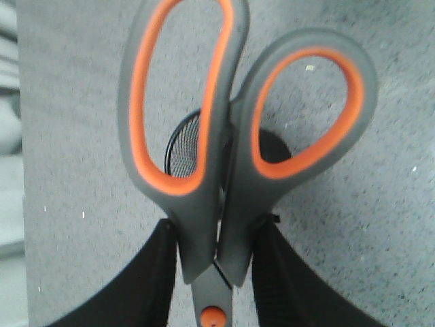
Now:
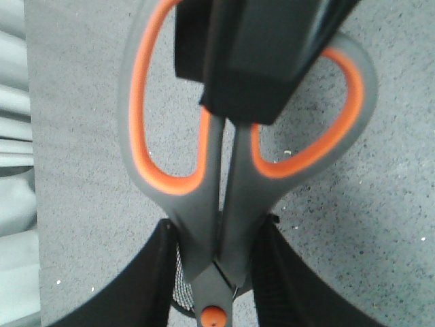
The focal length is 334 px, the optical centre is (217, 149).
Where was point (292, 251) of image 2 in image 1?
on the gripper
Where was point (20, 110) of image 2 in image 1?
[5, 25]
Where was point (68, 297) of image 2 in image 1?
[57, 223]
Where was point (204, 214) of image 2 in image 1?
moved
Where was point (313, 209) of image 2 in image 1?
hidden
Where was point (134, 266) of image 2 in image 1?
on the gripper
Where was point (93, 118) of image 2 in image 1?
[89, 34]
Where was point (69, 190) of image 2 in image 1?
[60, 112]
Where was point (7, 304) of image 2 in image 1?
out of view
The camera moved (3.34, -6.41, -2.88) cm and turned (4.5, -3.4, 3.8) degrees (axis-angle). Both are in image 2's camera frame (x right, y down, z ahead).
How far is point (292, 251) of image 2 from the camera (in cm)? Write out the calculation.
Match in image 1: it moves with the camera, so can't triangulate
Estimated depth: about 9.0 cm
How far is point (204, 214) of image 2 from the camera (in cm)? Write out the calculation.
Match in image 1: it moved, so can't triangulate
Estimated depth: about 10.3 cm
